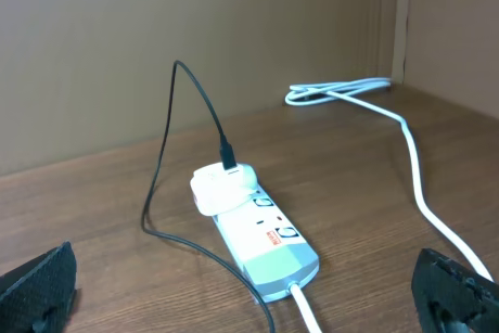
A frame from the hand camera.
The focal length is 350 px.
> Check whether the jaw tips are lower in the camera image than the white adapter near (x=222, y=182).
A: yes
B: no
A
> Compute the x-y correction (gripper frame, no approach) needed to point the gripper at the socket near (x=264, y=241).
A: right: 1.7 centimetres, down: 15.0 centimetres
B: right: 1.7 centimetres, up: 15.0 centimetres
A
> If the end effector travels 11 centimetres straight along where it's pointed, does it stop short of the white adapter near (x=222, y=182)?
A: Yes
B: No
A
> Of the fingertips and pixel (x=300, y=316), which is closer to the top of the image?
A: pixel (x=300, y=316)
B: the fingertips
B
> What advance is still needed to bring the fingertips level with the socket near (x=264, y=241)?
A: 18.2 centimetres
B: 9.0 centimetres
A
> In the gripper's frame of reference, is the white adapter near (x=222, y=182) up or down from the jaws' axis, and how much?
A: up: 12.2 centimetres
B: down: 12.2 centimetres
B
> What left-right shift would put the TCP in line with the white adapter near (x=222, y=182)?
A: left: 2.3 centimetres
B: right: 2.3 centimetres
A
